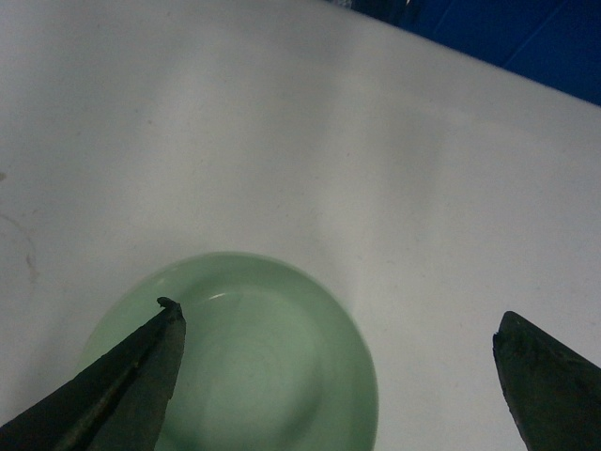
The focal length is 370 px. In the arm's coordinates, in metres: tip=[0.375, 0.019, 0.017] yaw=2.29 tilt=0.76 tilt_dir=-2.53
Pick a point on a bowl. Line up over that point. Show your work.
Bowl: at (272, 366)
Going straight down, the gripper lands at: (306, 318)
Offset right in the image ≈ -0.018 m
Offset up in the image ≈ -0.025 m
Image right, in the arm's axes = (cos(yaw), sin(yaw)) = (cos(2.29), sin(2.29)) = (-0.659, 0.752)
Image up, in the arm's axes = (-sin(yaw), cos(yaw)) = (-0.752, -0.659)
Move = offset right × image right + offset up × image up = -0.018 × (-0.659, 0.752) + (-0.025) × (-0.752, -0.659) = (0.031, 0.003) m
Goal = tip + move = (0.375, 0.019) + (0.031, 0.003) = (0.406, 0.022) m
Distance to move = √(0.031² + 0.003²) = 0.031 m
Lined up before the move (within 0.02 m)? 0.031 ≥ 0.02, so no
